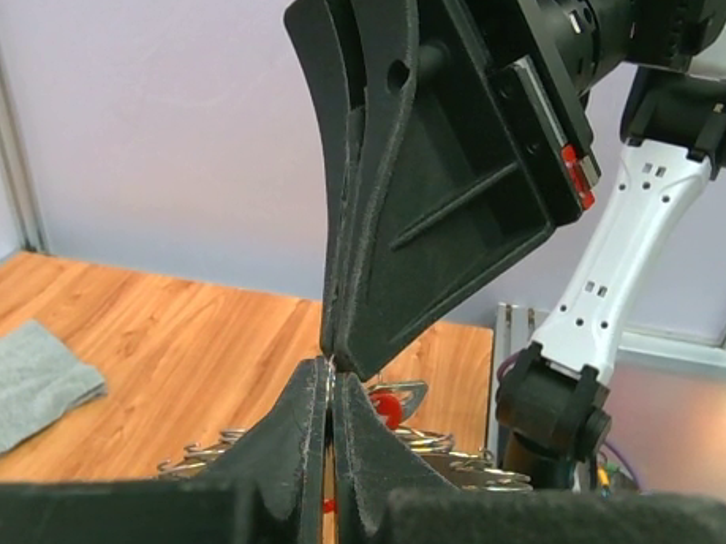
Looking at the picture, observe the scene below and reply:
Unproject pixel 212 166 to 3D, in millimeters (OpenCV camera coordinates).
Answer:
(-207, -144, 848)

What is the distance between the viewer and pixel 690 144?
49.8 centimetres

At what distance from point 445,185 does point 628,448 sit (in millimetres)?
564

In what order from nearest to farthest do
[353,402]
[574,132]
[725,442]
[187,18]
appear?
[353,402] < [574,132] < [725,442] < [187,18]

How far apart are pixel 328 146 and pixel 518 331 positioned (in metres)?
0.67

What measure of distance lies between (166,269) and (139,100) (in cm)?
25.8

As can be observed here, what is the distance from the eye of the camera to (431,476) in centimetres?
8.2

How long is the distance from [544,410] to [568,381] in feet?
0.10

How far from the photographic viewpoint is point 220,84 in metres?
0.79

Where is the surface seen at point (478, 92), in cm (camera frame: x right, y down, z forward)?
(3.2, -5.0, 17.7)

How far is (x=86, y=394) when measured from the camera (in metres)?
0.64

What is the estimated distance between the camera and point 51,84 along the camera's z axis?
0.84 m

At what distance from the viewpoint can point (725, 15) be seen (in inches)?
11.52

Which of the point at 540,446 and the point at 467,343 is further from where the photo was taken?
the point at 467,343

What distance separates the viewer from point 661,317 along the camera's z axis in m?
0.81

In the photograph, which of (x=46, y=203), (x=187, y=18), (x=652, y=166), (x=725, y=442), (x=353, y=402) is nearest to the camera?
(x=353, y=402)

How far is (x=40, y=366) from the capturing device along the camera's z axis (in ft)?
2.17

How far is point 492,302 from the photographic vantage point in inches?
34.24

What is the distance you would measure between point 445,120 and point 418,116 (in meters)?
0.01

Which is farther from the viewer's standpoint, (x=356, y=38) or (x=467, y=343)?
(x=467, y=343)

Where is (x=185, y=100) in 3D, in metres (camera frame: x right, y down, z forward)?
(-0.233, -0.224, 0.809)

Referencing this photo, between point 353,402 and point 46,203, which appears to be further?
point 46,203

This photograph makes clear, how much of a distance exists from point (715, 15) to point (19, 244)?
96.5 centimetres
